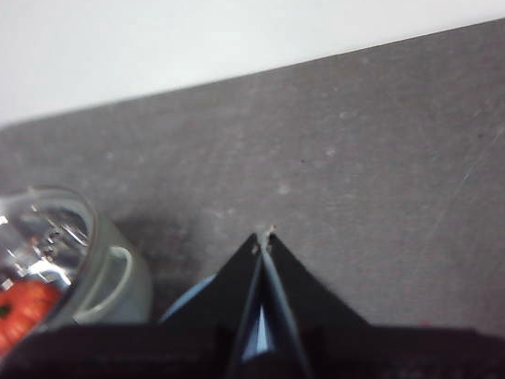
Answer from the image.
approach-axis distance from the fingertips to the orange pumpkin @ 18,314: 19.1 cm.
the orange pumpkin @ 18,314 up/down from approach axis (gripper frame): Down by 19.4 cm.
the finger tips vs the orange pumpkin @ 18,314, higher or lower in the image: Higher.
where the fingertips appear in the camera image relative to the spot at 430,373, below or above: Above.
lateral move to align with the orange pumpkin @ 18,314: Left by 22.2 cm.
